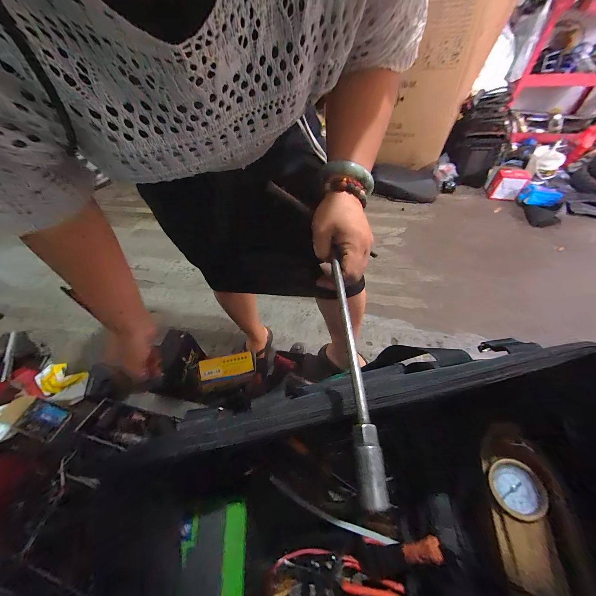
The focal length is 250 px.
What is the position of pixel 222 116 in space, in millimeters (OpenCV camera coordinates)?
(-67, -159, 221)

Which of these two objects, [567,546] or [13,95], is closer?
[13,95]

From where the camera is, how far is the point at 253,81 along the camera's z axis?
213 millimetres

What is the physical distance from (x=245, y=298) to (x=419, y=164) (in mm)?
1453

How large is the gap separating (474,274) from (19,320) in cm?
218.4

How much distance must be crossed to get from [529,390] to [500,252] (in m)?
1.322

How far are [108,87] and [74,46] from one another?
0.022 m

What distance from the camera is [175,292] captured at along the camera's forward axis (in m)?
1.127

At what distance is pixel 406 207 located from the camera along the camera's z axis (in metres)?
1.473

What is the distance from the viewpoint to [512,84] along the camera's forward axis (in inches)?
62.18

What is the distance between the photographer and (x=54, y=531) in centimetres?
57.3

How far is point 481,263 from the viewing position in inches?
52.37

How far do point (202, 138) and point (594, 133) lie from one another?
2.619 meters

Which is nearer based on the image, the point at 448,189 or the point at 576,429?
the point at 576,429

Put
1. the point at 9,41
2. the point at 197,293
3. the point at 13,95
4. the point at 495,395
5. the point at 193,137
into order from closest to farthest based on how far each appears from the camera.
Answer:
the point at 9,41, the point at 13,95, the point at 193,137, the point at 495,395, the point at 197,293

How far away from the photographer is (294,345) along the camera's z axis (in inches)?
36.03

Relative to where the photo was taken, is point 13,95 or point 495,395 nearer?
point 13,95

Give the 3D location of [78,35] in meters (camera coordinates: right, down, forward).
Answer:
(-0.130, -0.156, 0.149)

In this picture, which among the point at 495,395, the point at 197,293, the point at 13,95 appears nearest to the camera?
the point at 13,95

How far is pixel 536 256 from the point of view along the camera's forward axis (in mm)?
1231

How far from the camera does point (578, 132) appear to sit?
170.3 centimetres

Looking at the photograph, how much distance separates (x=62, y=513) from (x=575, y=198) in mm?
2536

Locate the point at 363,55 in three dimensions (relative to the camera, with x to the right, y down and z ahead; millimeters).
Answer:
(70, -258, 267)
